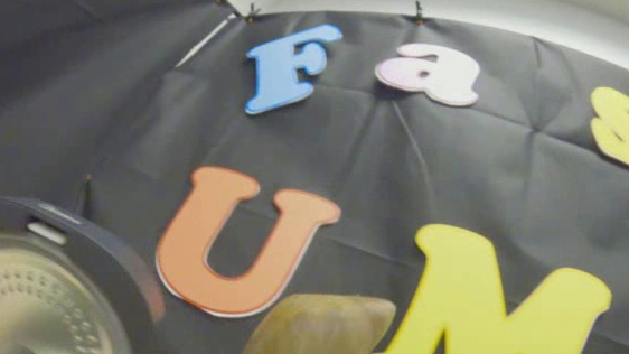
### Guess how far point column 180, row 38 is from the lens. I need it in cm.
Maybe 108.8 cm.

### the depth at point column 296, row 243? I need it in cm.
Maybe 63.7 cm.

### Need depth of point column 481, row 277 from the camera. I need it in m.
I'd estimate 0.534 m.

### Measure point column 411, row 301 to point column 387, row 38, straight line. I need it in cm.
My estimate is 83.2 cm.

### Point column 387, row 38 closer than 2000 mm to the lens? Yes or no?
Yes.

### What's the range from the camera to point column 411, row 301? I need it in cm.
Point column 411, row 301 sits about 53.6 cm away.

